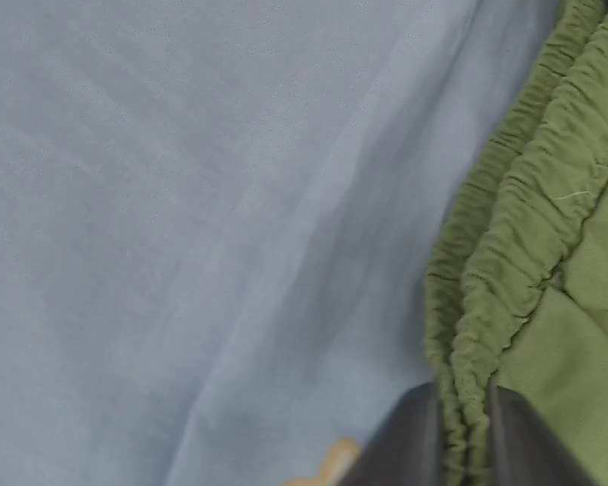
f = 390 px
Report the point-to-point distance between pixel x=396, y=55 and pixel x=264, y=79. Give it in meters. Roughly is fine. Format: JSON

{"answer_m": 0.04}

If I'm looking through this camera, how far away is pixel x=584, y=107 (meters)? Roughly is fine. Format: JSON

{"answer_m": 0.08}

distance camera pixel x=208, y=463
Give it in meters. Roughly is fine. Format: JSON

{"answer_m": 0.09}

What's the range from the camera to pixel x=396, y=55 (meters)? Roughly is fine. Format: JSON

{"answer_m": 0.10}

the depth at pixel x=353, y=262 (meters)? Roughly is fine. Format: JSON

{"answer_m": 0.10}

